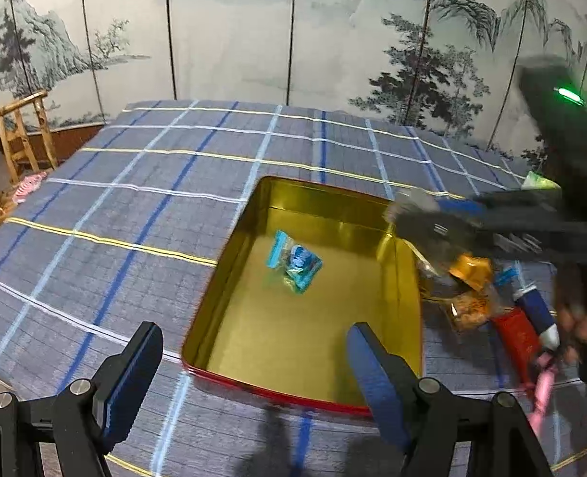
Query: Which one is more in the foreground, the point at (117,94) or the orange packet near (470,269)?
Result: The orange packet near (470,269), I think.
Query: How far into the scene is the point at (415,402), counting from the camera?
Result: That's 7 cm.
Query: Am I right that the point at (400,166) is closer to the camera than the point at (381,332), or not?
Result: no
Query: Tell me the distance from the camera to the point at (62,40).
Result: It's roughly 89 cm from the lens.
Query: What's the distance between the point at (202,267) and the orange packet near (470,269)?
Result: Around 30 cm, point to point.
Query: What depth does the camera see the point at (454,269) at?
Result: Depth: 32 cm.
